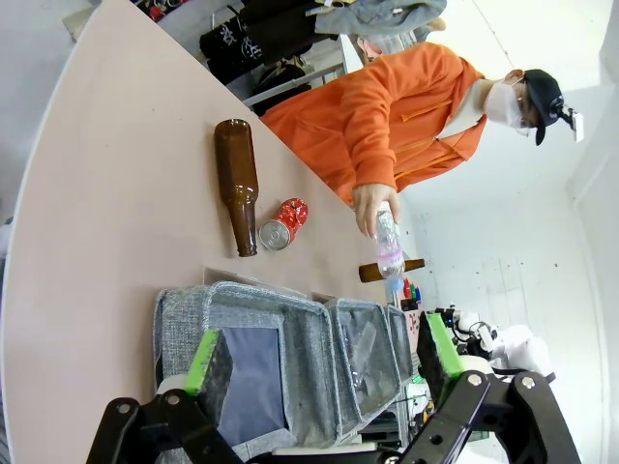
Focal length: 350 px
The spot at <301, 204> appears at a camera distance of 62.2cm.
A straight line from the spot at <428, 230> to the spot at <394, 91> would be 324.7cm long.
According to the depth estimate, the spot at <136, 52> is 35.8cm from the camera.
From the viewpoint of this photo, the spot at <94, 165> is 29.1cm away.
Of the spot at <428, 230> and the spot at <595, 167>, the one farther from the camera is the spot at <428, 230>.
